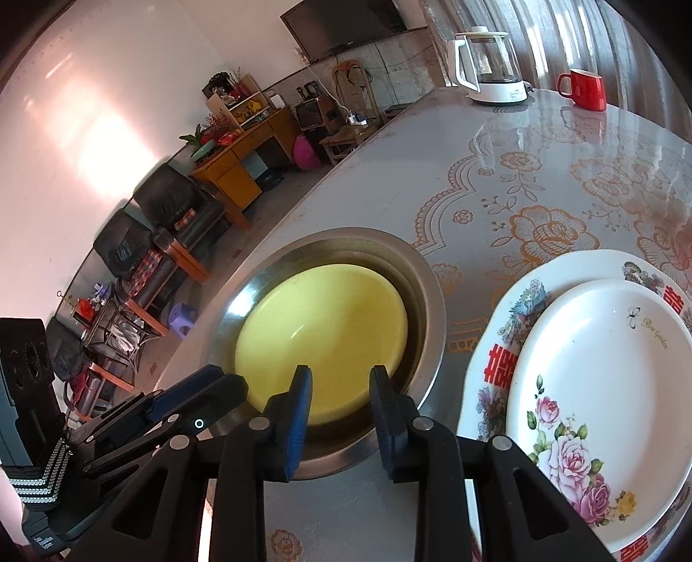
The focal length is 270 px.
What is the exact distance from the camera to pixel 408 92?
4.927 ft

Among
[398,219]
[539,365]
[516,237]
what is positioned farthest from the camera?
[398,219]

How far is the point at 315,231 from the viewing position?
1.028 ft

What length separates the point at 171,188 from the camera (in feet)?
6.64

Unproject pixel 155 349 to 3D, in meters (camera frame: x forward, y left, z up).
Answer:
(2.030, 1.706, -0.448)

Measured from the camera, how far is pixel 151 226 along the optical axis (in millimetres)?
2071

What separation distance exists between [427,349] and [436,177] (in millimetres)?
247

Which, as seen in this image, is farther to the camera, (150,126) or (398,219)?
(150,126)

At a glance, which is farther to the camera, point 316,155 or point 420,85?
point 316,155

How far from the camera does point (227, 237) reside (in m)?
2.48

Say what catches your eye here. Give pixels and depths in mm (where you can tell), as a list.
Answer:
- larger patterned plate (497, 346): 114 mm
- steel basin (427, 302): 130 mm
- yellow bowl (328, 328): 187 mm
- white rose plate (606, 368)
- red mug (583, 88)
- white kettle (488, 69)

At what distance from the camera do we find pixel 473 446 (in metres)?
0.07

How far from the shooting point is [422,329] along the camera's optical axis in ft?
0.43

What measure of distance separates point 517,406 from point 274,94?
3154 millimetres

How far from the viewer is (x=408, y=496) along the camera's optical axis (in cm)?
12.1

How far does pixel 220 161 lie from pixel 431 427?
2.62 metres

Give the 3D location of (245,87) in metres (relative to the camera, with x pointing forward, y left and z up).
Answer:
(2.128, 1.054, 2.416)

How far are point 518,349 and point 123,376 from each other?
3106 millimetres
